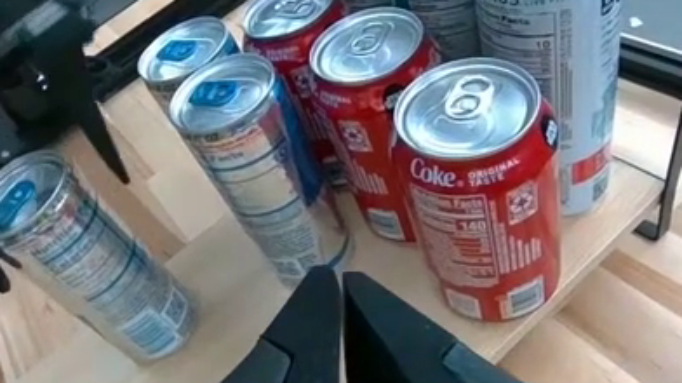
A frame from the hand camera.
Looking through the camera, how would the silver blue-tabbed can at (37,216) have to move, left/right, up/down and forward/back, to end up at the red Coke can at (474,150)? In inches, please.
Right 7.0 in, up 1.0 in and back 1.9 in
Is the red Coke can at (474,150) narrow enough to go between the gripper's fingers at their full opening of 1 in? (Y/N)
N
